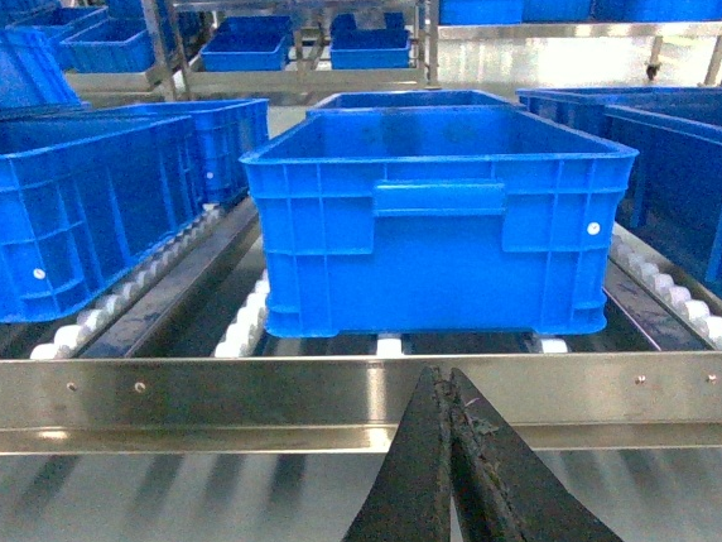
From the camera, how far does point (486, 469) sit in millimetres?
71

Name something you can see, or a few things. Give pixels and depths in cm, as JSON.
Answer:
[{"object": "shelf rail", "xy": [227, 394], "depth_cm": 43.5}]

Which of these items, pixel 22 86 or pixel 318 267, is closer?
pixel 318 267

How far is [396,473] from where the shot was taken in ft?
0.231

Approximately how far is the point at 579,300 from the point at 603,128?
1.620ft

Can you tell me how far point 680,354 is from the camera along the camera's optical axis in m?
0.397

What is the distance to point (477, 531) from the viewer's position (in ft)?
0.215

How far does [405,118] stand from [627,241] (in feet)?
1.280

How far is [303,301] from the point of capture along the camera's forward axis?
1.521 ft

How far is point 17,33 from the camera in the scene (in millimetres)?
1107

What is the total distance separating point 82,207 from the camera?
55.3 centimetres

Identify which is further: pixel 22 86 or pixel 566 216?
pixel 22 86

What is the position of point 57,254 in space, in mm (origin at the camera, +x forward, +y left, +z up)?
(527, 307, 16)

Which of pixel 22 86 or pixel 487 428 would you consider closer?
pixel 487 428

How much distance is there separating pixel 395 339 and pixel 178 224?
0.476 metres

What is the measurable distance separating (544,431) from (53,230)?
1.672 ft

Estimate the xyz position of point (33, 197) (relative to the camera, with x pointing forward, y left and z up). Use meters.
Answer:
(0.493, 0.308, 0.069)

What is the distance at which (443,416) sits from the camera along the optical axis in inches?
3.24
